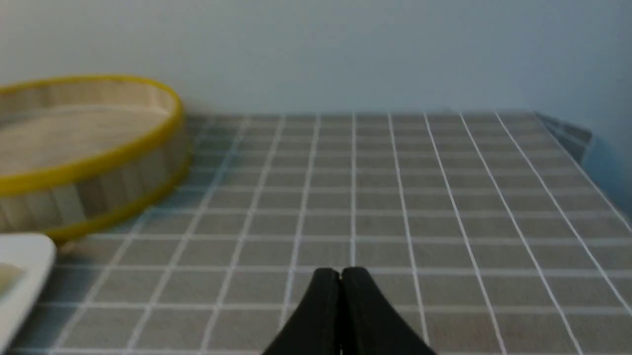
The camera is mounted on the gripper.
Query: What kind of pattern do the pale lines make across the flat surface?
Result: They form a grid of rectangles, like grout between tiles.
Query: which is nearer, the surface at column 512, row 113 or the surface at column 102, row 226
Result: surface at column 102, row 226
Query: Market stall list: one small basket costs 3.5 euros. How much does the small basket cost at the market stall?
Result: 3.5 euros
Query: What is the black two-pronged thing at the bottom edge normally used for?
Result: Gripping
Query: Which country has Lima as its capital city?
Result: Lima is the capital of Peru.
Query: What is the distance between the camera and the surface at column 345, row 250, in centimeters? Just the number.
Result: 36.4
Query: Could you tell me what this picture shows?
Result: A dark tiled surface with a yellow-rimmed round container and part of a white dish on the left, a pale blue-grey wall behind, and black gripper fingers at the bottom.
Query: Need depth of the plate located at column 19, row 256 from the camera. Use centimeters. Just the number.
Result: 34.0
